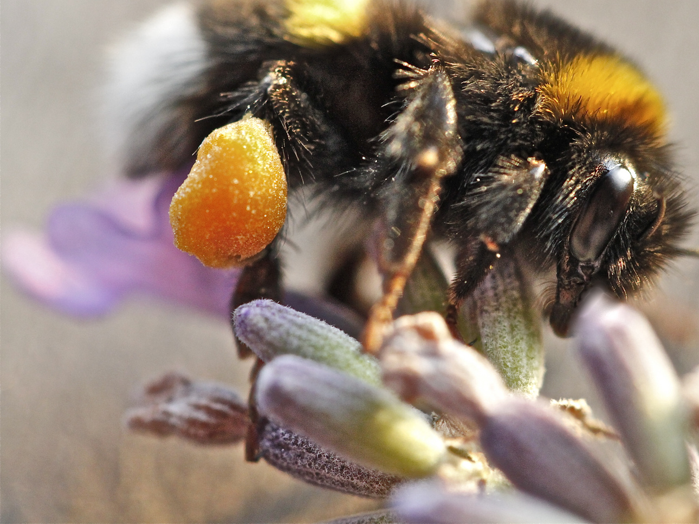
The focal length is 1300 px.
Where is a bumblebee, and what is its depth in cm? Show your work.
Pixel: (409, 136)
Opposite edges: (120, 78), (683, 189)
Apparent size = sqrt((683 - 120)^2 + (189 - 78)^2) = 574 px
True size ≈ 1.6 cm
Depth = focal length * true size / apparent size = 1300 * 1.6 / 574 = 3.6 cm
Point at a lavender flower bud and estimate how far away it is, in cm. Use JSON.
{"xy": [636, 388], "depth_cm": 3.0}
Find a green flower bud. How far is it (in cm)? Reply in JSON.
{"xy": [348, 417], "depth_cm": 3.0}
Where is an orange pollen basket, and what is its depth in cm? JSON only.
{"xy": [232, 196], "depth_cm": 3.4}
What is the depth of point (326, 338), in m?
0.032
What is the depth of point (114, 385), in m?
0.045
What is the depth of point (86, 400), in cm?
4.4
